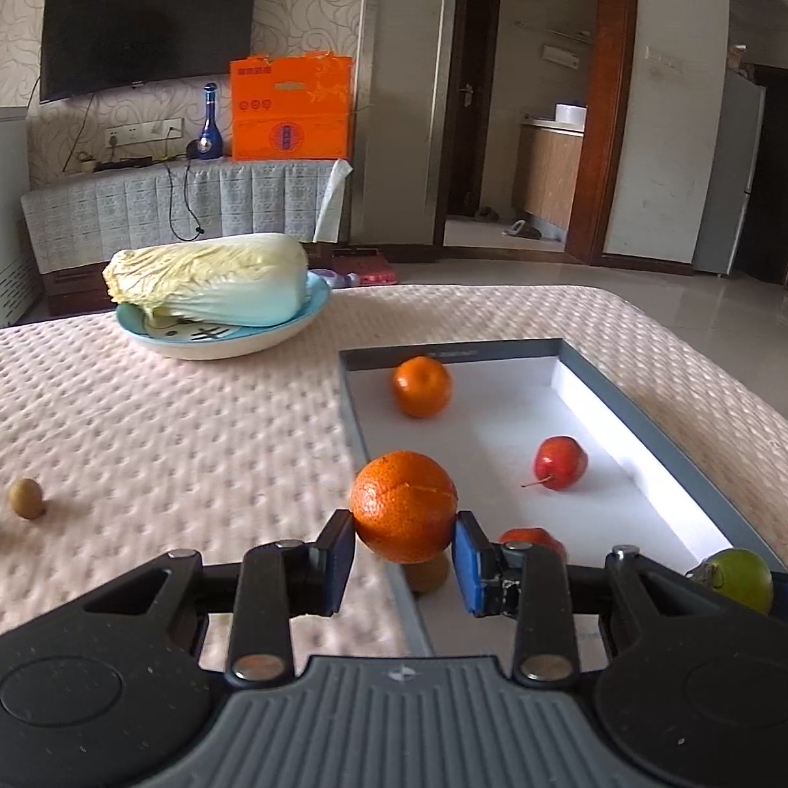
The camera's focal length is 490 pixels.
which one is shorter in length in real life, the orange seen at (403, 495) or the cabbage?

The orange

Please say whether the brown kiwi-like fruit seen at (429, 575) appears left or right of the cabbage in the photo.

Right

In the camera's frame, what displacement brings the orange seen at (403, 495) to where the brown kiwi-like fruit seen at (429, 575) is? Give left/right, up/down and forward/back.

Right: 1.1 centimetres; down: 4.7 centimetres; forward: 6.0 centimetres

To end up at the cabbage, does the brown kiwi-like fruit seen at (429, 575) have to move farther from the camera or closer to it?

Farther

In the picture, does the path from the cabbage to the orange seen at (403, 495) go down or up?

Down

